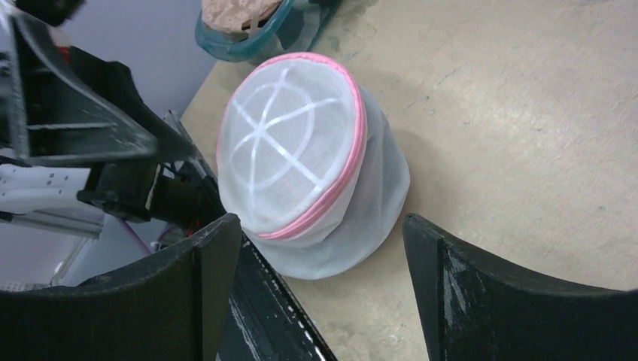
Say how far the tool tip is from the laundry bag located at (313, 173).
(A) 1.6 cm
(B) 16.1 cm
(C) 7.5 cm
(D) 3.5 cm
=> C
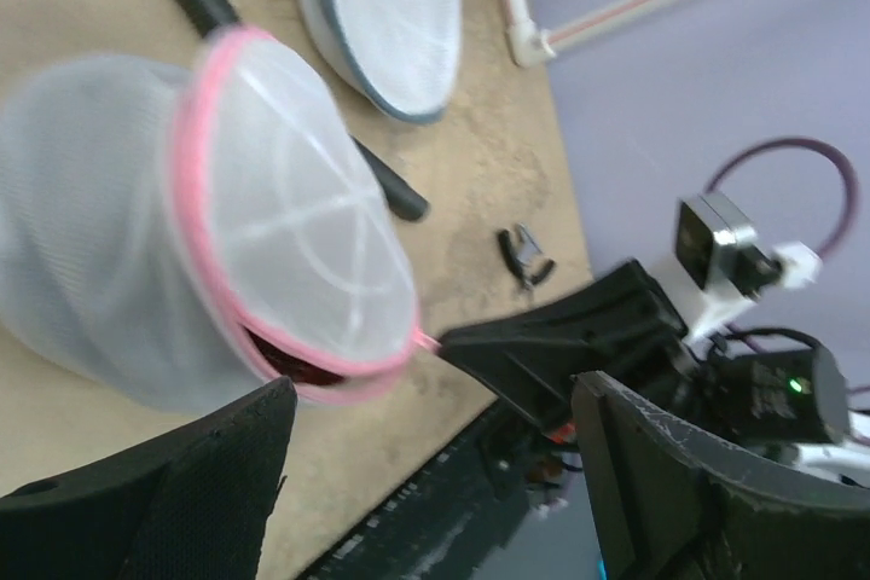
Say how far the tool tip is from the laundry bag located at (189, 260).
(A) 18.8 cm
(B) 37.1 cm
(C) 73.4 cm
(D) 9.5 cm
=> D
